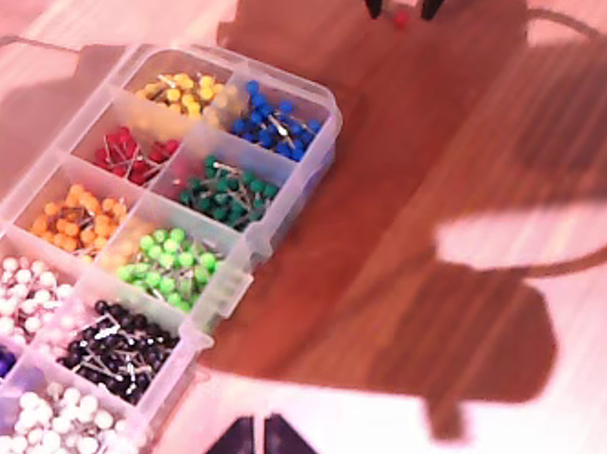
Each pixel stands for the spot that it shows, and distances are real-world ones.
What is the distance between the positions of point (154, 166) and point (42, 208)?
0.033 metres

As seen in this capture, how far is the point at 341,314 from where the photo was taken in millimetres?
210

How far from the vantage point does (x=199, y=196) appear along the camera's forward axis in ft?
0.735

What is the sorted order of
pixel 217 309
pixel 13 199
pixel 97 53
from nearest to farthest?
pixel 217 309
pixel 13 199
pixel 97 53

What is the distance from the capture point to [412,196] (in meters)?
0.228

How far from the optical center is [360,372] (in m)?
0.202

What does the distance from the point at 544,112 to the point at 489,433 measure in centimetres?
9.6

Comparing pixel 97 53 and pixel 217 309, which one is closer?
pixel 217 309

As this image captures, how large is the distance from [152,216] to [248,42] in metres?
0.075

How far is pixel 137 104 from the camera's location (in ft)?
0.768

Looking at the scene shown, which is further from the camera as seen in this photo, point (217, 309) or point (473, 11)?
point (473, 11)

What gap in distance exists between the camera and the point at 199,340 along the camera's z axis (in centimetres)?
19.3

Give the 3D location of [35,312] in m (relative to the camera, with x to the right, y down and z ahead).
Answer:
(-0.069, 0.022, 0.206)

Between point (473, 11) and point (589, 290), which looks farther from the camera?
point (473, 11)

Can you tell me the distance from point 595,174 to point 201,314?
0.371ft

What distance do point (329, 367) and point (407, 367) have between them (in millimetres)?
19

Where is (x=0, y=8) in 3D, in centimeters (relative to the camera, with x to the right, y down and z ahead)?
(-10.1, -7.3, 27.2)

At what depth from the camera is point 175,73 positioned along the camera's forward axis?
0.248 meters

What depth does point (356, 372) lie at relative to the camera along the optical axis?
7.94 inches

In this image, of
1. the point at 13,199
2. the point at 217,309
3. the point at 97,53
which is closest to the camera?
the point at 217,309

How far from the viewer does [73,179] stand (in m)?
0.224

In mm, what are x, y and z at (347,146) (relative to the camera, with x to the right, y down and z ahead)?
(12, -23, 237)

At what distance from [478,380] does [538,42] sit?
109 mm
